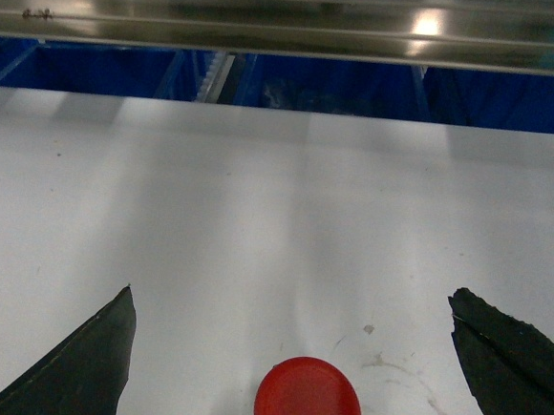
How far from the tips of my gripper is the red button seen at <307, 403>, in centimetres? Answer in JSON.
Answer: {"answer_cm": 5.4}
